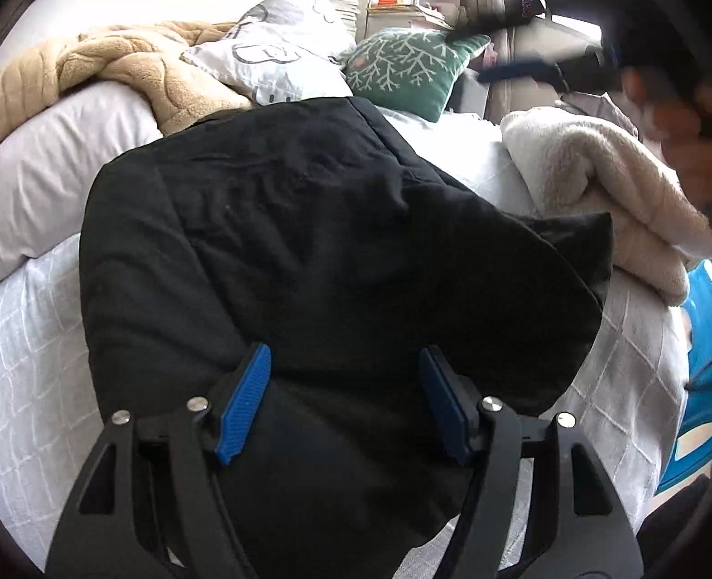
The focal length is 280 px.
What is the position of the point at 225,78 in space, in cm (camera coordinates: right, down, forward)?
(-22.6, -36.9, 34.4)

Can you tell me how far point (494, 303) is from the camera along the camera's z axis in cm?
11.2

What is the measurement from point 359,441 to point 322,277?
75 mm

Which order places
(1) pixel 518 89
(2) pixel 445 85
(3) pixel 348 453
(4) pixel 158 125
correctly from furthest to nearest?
(1) pixel 518 89
(2) pixel 445 85
(4) pixel 158 125
(3) pixel 348 453

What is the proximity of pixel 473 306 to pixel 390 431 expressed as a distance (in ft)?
0.210

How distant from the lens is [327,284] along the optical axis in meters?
0.131

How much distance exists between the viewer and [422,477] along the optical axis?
8.3cm

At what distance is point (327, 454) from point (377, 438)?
0.065ft

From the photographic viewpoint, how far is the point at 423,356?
10.8cm

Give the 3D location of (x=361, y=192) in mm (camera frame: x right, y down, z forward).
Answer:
(3, -55, 152)

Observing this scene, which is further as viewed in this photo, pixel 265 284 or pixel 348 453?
pixel 265 284

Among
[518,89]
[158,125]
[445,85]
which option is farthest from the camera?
[518,89]

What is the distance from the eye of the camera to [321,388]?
11.0cm

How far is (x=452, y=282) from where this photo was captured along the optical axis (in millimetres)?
122

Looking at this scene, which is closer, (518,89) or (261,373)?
(261,373)

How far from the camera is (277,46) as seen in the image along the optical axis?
1.308ft

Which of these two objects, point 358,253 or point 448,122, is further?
point 448,122

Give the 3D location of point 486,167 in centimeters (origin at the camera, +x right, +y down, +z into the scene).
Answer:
(18.8, -17.2, 34.0)

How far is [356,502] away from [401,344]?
0.069 m

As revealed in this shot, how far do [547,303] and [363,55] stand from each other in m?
0.788

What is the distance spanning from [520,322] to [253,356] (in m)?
0.111

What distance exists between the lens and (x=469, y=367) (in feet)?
0.368

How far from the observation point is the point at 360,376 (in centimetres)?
11.3
